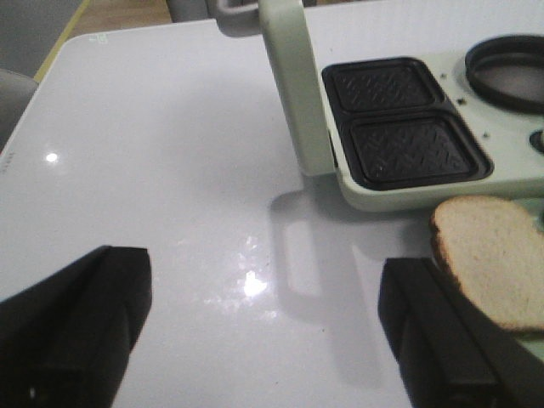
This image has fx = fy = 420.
In this image, the depth of point (241, 18) is roughly 33 centimeters.
Point (163, 199) lies at roughly 51 centimeters from the camera.
Point (255, 332) appears at a camera distance of 38 centimeters.
The distance between the lens and point (11, 114) is 69 centimeters.
Relative to the camera, point (393, 235) sits at a depth of 44 centimeters.
The camera sees point (86, 36) at a depth of 85 centimeters.
The distance from the camera to point (421, 371) comes out to 8 centimeters.
